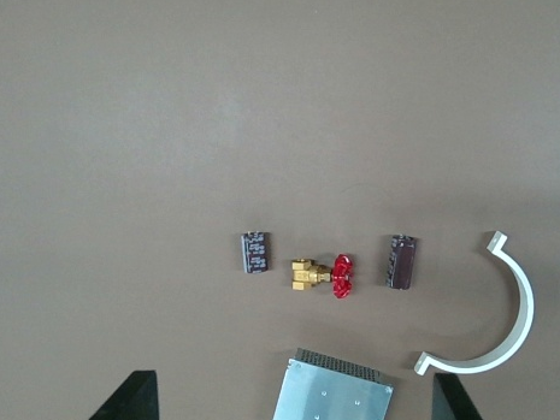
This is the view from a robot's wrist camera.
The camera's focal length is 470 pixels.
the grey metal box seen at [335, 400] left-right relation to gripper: right
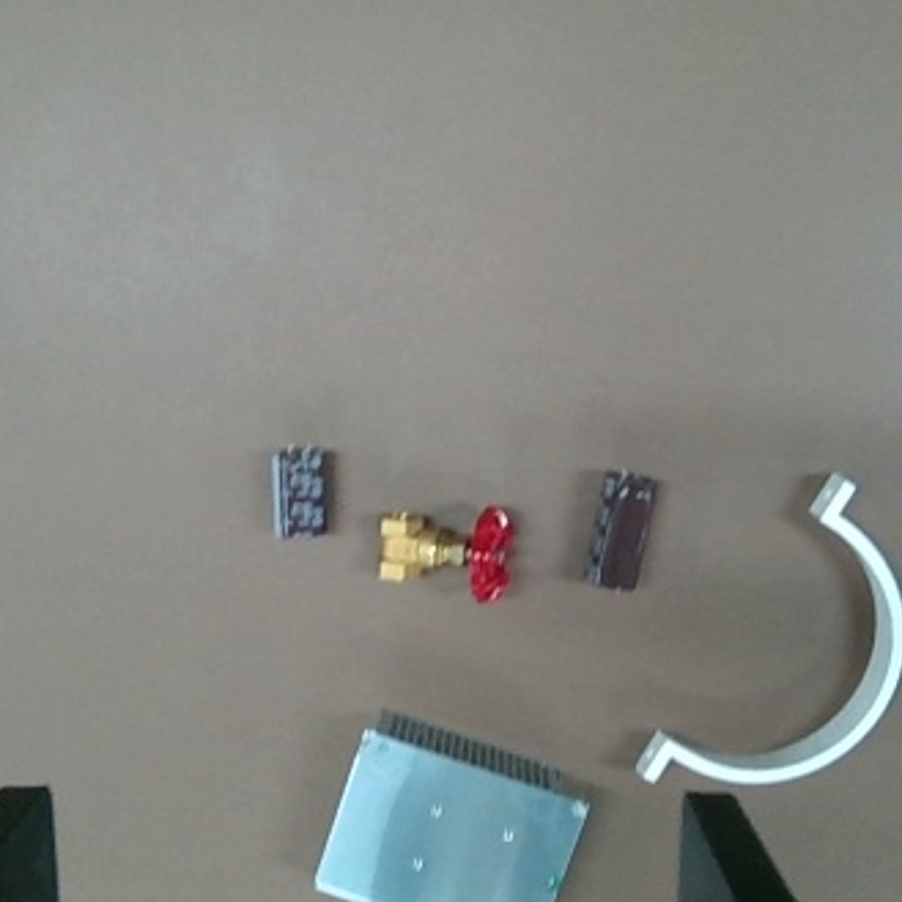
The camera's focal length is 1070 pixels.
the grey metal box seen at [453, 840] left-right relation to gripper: right
